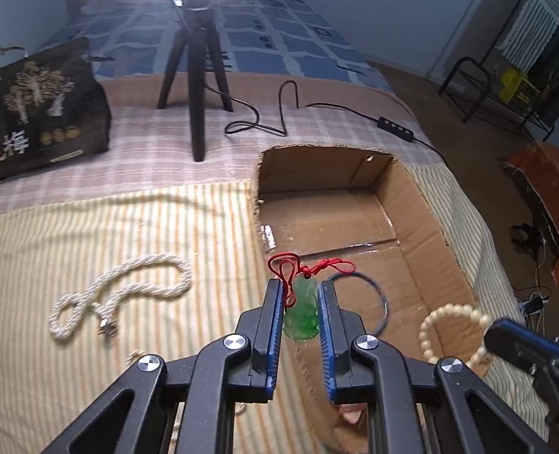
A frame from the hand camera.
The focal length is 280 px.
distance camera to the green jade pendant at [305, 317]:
11.9 centimetres
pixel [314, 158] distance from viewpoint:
27.7 centimetres
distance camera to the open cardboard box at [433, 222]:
25.6 centimetres
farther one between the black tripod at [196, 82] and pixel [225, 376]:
the black tripod at [196, 82]
